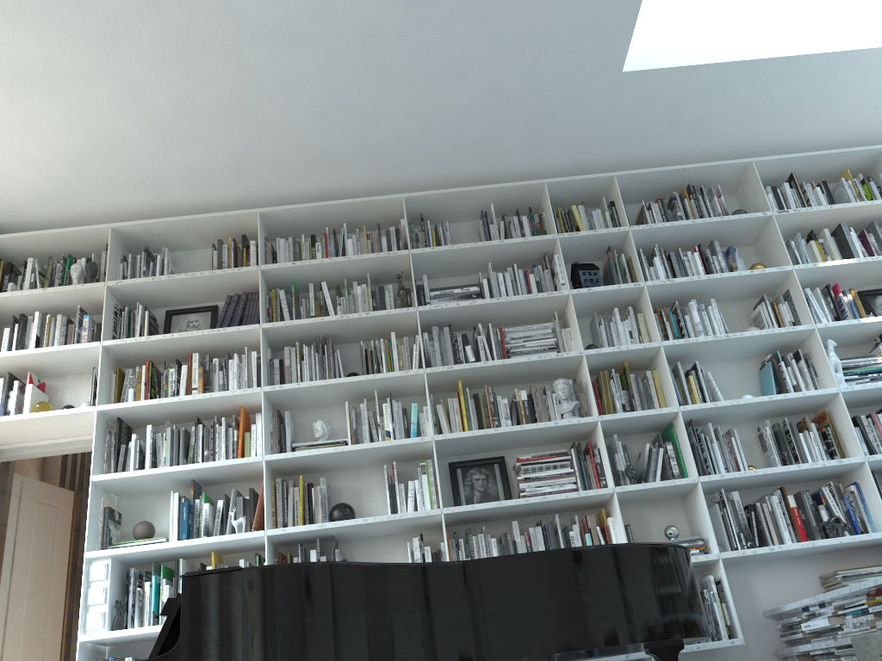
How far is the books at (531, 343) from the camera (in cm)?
425.0
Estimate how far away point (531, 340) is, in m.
4.249
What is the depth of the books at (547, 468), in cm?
395.0
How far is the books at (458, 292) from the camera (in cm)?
440.9
